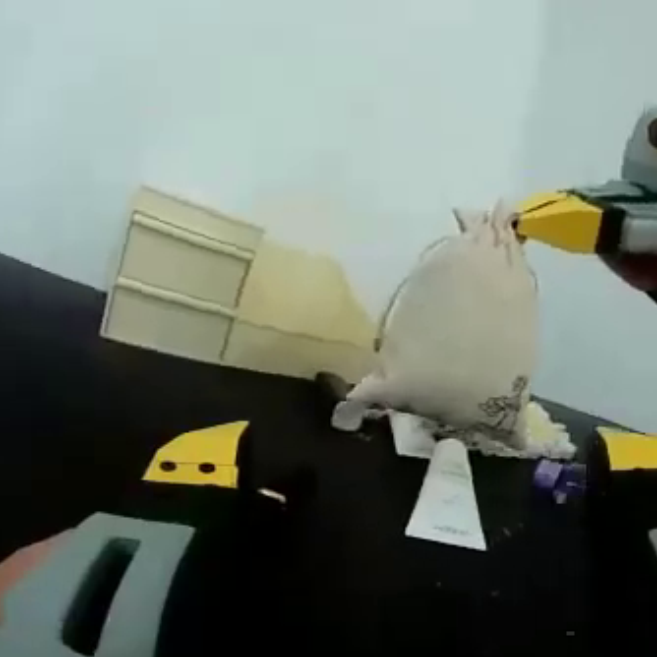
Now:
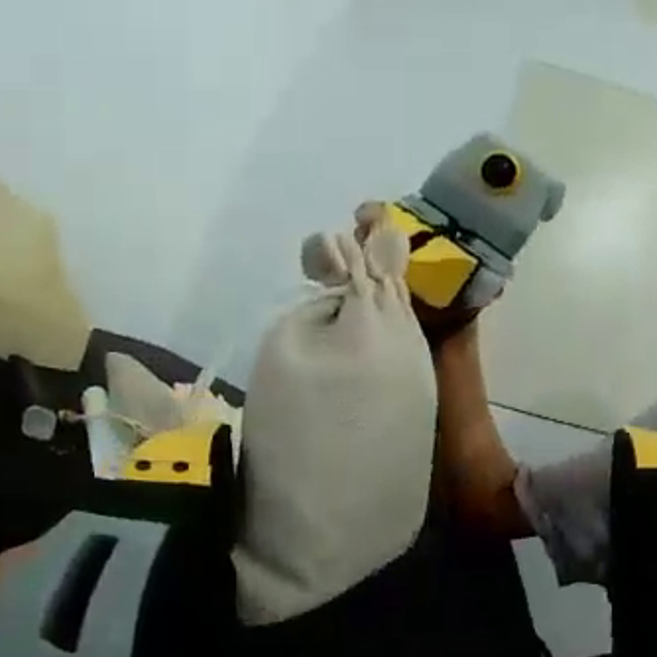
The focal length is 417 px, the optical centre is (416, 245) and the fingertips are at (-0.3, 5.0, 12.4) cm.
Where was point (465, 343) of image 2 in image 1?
out of view
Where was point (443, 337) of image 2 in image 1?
out of view
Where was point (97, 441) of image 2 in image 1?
[398, 429]
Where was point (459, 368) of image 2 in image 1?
out of view
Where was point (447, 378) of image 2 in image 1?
out of view
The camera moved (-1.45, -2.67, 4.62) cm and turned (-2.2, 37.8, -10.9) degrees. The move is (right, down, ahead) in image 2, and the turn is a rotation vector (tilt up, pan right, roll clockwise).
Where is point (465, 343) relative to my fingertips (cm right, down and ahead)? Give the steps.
Same point in image 1: out of view, so can't triangulate
Depth by eye: about 33.2 cm
Right of the camera: about 3.9 cm
Down from the camera: about 8.0 cm
From the fingertips = (right, down, depth) - fingertips = (3.9, 8.0, 33.2) - (-0.3, 5.0, 12.4) = (4.2, 3.0, 20.8) cm
Between the fingers? no
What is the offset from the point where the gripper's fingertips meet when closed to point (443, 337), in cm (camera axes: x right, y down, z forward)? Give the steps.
Same point in image 1: out of view, so can't triangulate
Depth by eye: about 32.6 cm
Right of the camera = (x - centre x) * depth / focal length = (443 - 416) * 32.6 / 417 = 2.1 cm
Down from the camera = (y - centre y) * depth / focal length = (337 - 245) * 32.6 / 417 = 7.2 cm
From the fingertips = (right, down, depth) - fingertips = (2.1, 7.2, 32.6) - (-0.3, 5.0, 12.4) = (2.4, 2.2, 20.2) cm
Between the fingers? no
